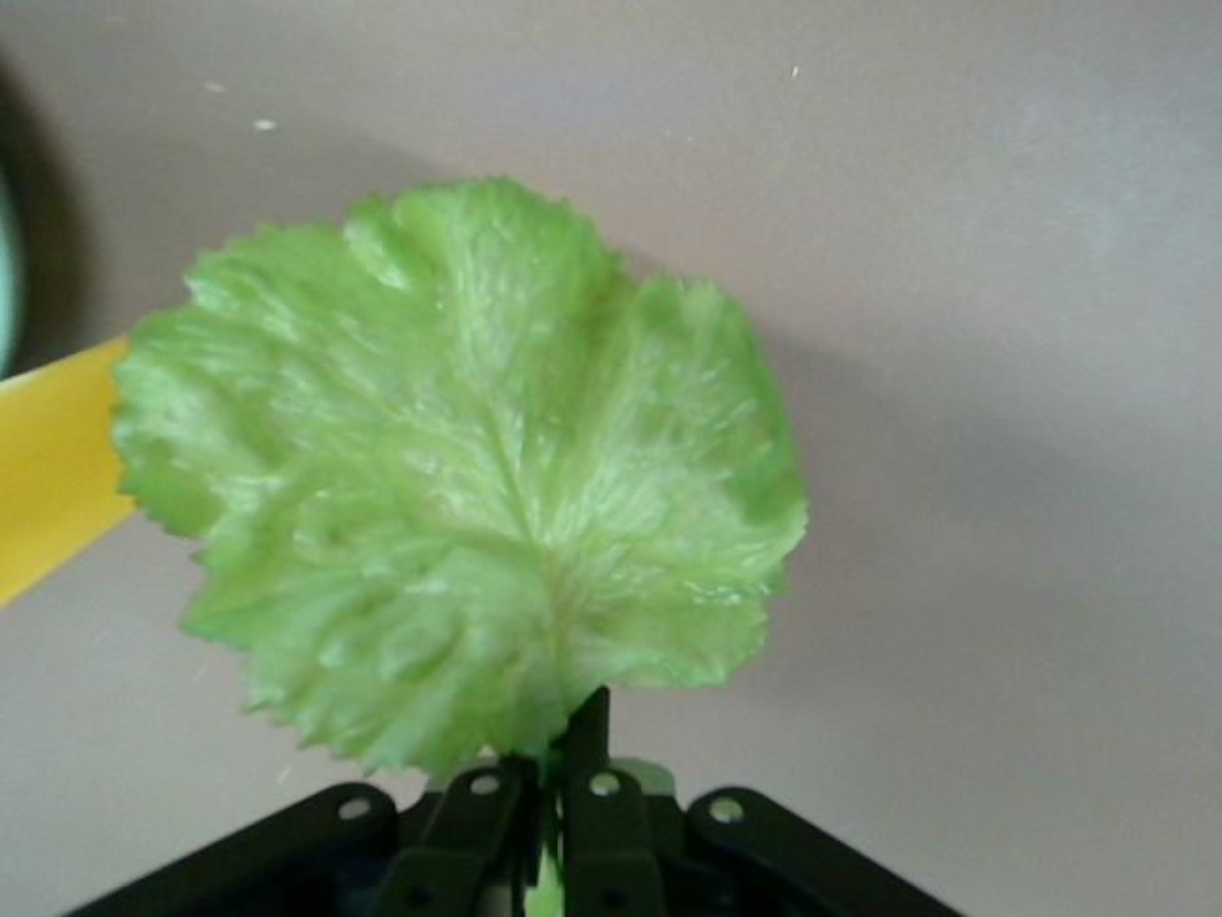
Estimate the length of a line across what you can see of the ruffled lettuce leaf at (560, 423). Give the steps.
Physical size ≈ 12.4 cm
Endpoints: (205, 573), (754, 343)
Size in pixels = √((754 − 205)² + (573 − 343)²) = 595 px
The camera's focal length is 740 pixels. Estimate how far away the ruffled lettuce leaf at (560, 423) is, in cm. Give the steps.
Distance = focal length × physical size / size in pixels = 740 × 12.4 / 595 = 15.4 cm
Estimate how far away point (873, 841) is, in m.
0.353
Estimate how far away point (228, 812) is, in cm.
37.7
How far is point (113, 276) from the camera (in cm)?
26.1
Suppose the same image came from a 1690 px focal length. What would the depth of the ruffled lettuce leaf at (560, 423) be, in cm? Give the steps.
Distance = focal length × physical size / size in pixels = 1690 × 12.4 / 595 = 35.2 cm
